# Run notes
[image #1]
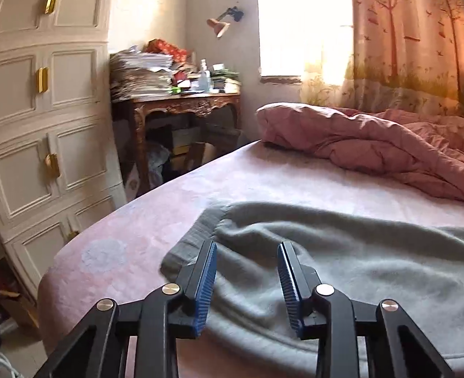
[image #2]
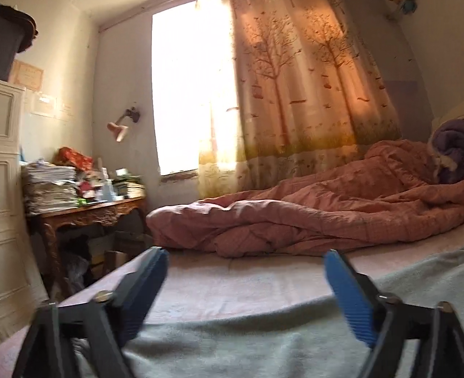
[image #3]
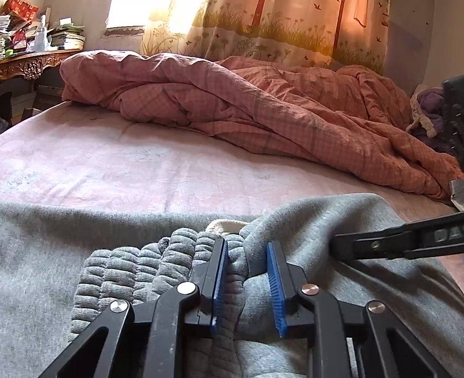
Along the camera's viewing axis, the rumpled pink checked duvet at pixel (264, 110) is 40 cm out.
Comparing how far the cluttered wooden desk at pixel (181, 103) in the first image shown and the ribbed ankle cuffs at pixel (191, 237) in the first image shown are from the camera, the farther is the cluttered wooden desk.
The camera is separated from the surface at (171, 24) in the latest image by 93 cm.
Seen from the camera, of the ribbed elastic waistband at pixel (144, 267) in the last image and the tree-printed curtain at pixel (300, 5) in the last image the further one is the tree-printed curtain.
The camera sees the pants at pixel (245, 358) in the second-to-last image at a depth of 21 cm.
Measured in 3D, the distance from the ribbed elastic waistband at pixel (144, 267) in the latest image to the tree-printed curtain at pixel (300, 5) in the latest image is 135 cm.
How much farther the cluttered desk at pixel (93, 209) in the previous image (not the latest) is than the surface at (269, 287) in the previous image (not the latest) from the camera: 58 cm.
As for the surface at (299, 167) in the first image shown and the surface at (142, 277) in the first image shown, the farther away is the surface at (299, 167) in the first image shown.
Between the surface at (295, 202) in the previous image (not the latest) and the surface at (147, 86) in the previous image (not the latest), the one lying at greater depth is the surface at (147, 86) in the previous image (not the latest).
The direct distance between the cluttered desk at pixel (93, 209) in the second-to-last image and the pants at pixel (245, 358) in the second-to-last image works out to 109 cm.
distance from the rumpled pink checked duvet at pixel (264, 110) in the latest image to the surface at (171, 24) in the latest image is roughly 99 cm
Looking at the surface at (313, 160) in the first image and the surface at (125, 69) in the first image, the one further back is the surface at (125, 69) in the first image.
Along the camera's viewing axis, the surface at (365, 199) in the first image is 40 cm out.
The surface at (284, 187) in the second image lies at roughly 107 cm from the camera.
